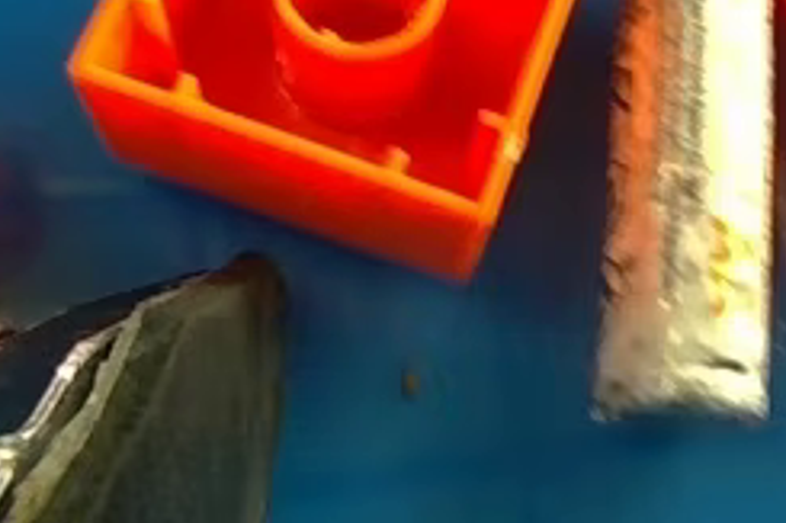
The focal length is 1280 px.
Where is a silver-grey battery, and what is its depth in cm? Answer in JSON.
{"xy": [688, 171], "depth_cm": 10.3}
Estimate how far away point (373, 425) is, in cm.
10.5
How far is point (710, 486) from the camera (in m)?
0.109
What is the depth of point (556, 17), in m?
0.100
